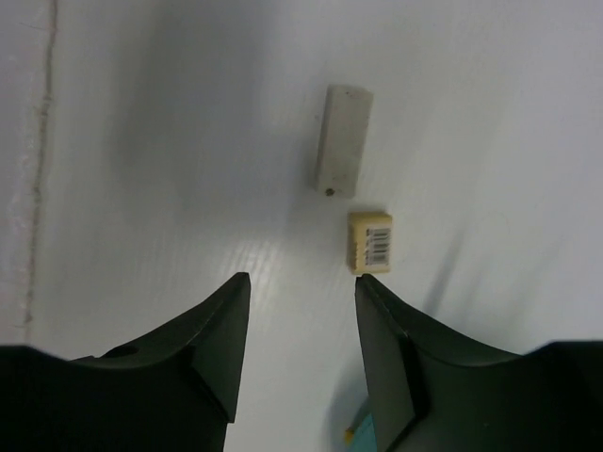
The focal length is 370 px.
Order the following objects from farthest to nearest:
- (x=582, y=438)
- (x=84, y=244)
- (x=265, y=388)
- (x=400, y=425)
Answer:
(x=265, y=388)
(x=84, y=244)
(x=400, y=425)
(x=582, y=438)

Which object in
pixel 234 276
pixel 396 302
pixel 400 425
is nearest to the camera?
pixel 400 425

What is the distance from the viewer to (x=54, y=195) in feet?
0.588

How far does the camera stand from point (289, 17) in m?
0.173

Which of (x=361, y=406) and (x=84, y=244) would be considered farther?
(x=361, y=406)

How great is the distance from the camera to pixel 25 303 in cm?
19.1

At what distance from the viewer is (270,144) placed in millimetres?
189

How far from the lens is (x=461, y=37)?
0.617 ft

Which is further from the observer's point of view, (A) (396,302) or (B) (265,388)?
(B) (265,388)

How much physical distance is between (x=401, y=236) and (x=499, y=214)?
2.46 inches

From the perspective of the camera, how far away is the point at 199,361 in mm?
79

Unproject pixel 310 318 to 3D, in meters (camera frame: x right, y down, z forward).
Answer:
(0.001, 0.053, 0.221)

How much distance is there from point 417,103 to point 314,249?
0.096m

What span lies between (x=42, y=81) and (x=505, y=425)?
0.680 ft

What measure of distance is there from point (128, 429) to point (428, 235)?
0.628ft

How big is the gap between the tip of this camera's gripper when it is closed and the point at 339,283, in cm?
7.2

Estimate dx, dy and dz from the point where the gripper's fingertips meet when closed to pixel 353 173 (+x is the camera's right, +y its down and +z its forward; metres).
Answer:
(0.026, -0.051, 0.041)

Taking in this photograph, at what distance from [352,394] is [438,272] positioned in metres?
0.098

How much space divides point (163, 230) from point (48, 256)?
0.059 metres

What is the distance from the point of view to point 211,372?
0.089m

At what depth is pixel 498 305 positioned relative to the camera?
0.790 ft

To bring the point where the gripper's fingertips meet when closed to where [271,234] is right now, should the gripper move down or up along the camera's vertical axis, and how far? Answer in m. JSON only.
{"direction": "up", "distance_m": 0.020}

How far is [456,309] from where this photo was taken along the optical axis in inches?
9.30

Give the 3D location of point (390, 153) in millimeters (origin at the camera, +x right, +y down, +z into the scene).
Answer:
(44, -42, 200)

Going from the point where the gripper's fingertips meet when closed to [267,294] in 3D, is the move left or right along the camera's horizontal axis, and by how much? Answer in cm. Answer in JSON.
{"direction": "left", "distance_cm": 2.1}

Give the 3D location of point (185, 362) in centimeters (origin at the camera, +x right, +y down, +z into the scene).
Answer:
(-2.4, 2.6, 7.2)

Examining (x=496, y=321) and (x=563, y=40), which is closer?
(x=563, y=40)
